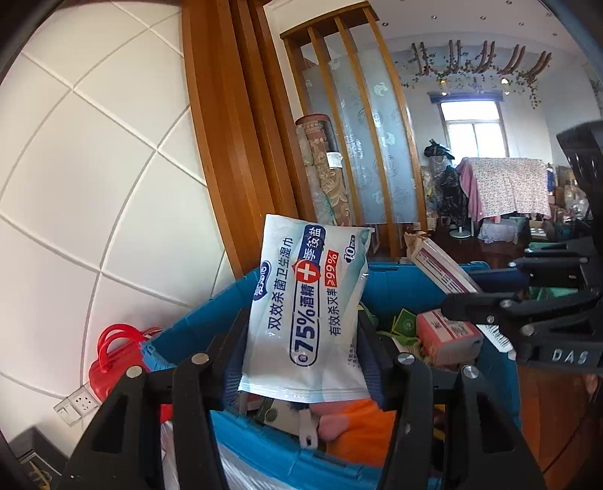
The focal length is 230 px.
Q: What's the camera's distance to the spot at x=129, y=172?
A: Looks like 52.7 centimetres.
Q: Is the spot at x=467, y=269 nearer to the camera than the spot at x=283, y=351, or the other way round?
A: That's the spot at x=283, y=351.
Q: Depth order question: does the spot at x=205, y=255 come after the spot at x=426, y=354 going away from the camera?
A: Yep
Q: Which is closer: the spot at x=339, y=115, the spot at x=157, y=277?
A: the spot at x=157, y=277
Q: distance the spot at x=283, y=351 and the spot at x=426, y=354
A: Looks like 33.9 centimetres.
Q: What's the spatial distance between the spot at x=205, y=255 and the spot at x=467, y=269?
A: Roughly 78.1 centimetres.
